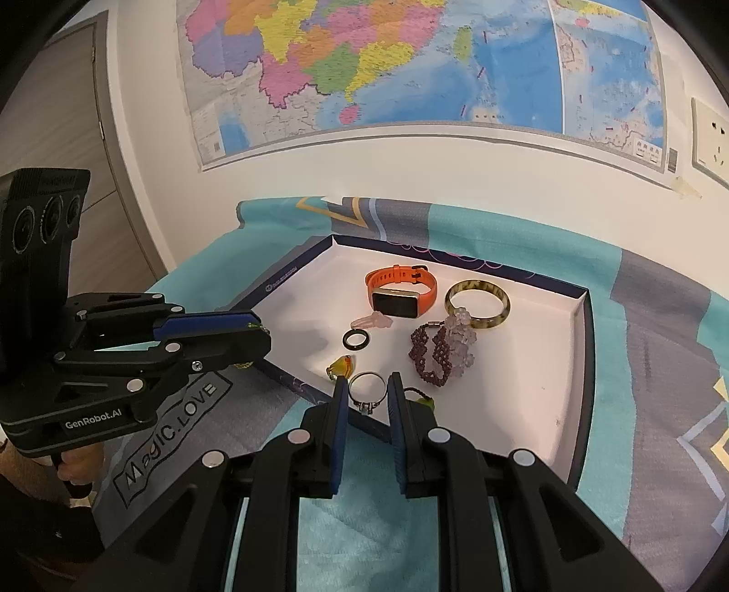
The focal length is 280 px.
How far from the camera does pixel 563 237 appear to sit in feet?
0.842

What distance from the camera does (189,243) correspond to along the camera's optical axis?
0.917 metres

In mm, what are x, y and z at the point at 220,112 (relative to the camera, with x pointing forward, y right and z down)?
(425, -316, -439)

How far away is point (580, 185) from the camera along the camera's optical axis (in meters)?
0.219

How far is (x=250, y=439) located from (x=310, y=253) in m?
0.217

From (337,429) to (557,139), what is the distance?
1.102 ft

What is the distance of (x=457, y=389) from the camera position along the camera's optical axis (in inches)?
7.31

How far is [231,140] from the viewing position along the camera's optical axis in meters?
0.462

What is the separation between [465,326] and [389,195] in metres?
0.252

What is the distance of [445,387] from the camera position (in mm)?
188

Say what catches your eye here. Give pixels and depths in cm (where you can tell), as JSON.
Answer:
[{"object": "tray", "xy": [579, 364], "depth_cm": 16.8}, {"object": "silver ring", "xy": [367, 392]}, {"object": "amber ring", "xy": [342, 367]}]

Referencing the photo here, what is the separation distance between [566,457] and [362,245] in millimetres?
292

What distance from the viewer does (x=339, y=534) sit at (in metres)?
0.122

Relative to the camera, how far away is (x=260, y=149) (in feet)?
1.450

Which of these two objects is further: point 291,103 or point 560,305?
point 291,103

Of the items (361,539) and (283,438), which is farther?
(361,539)

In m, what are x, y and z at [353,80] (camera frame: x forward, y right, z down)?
(0.278, -0.017, -0.317)

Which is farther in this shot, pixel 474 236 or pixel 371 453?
pixel 474 236
